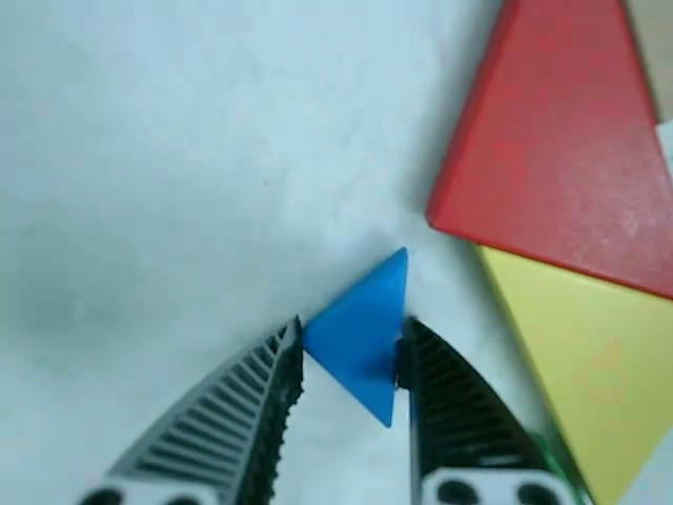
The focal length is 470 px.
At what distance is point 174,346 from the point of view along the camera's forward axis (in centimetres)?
12.6

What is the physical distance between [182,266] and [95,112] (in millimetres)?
39

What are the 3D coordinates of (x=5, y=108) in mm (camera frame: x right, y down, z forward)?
(-72, -32, 103)

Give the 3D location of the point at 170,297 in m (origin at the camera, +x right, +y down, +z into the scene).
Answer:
(-0.042, 0.011, 0.120)

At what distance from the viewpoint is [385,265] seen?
11.1 cm

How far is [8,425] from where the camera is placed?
137 millimetres

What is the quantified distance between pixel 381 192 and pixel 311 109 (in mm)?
24

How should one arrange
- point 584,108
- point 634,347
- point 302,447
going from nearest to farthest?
point 584,108 → point 634,347 → point 302,447

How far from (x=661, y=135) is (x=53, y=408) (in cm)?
16.8

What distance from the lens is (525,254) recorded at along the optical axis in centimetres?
10.3

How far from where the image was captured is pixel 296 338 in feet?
0.374

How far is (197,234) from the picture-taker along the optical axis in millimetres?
114

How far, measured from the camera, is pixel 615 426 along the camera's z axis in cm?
12.1

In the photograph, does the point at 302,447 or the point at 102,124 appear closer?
the point at 102,124

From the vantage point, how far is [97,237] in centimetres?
11.4

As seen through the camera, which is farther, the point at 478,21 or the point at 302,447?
the point at 302,447

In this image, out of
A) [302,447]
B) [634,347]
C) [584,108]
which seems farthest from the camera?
[302,447]

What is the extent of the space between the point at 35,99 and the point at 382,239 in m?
0.082

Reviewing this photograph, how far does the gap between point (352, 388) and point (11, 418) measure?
100 millimetres

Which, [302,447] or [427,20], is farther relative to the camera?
[302,447]

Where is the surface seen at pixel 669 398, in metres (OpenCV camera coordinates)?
(0.083, 0.036, 0.118)

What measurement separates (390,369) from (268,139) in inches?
2.45

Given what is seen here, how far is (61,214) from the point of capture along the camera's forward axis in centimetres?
11.2
